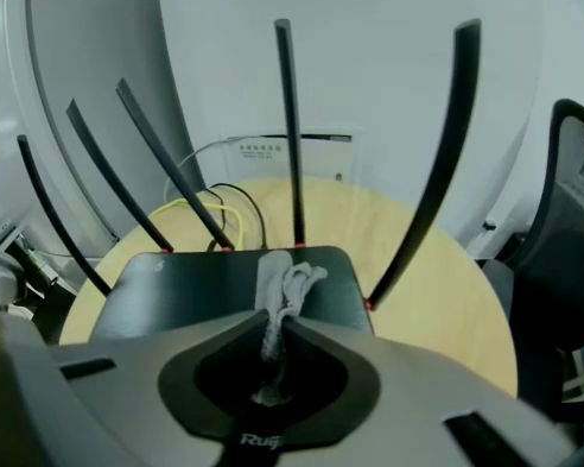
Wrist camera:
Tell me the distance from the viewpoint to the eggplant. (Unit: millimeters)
Not found

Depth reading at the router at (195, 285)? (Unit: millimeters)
About 150mm

